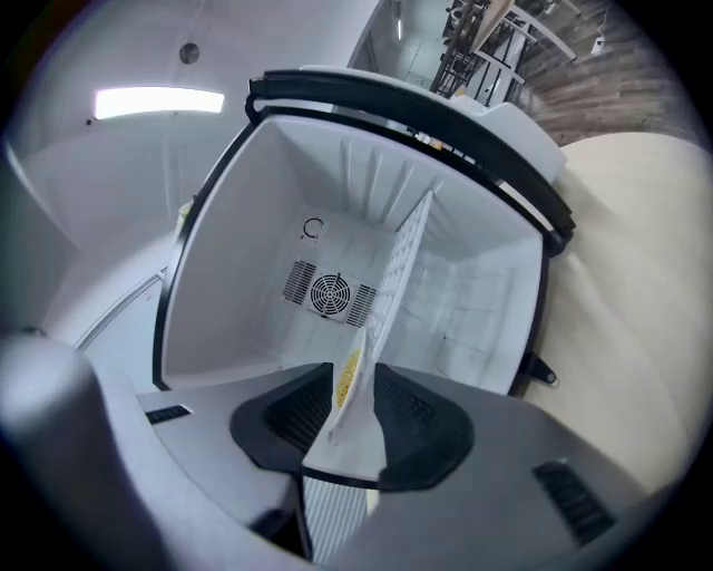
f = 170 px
Am I right that the fan grille at (330, 294) is wider than 3.8 cm?
yes
From the camera, how far is the fan grille at (330, 294)? Reply in plain English.
The camera sees the fan grille at (330, 294) at a depth of 34.5 cm.
